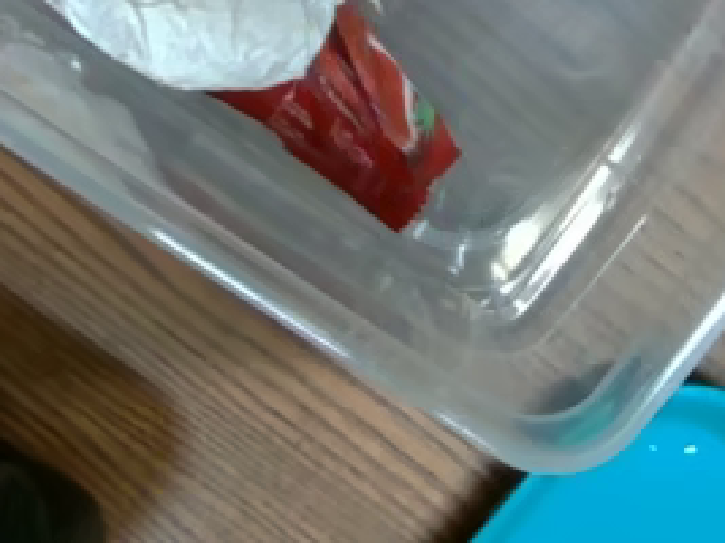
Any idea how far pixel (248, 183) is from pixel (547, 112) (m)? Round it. 0.09 metres.
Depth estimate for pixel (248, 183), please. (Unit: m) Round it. 0.26 metres.
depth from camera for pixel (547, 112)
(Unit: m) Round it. 0.25 metres.
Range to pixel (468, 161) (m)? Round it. 0.26 metres.
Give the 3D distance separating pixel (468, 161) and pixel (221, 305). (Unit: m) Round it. 0.08 metres.
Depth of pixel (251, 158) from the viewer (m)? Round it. 0.25 metres.
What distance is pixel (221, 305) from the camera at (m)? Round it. 0.27 metres.
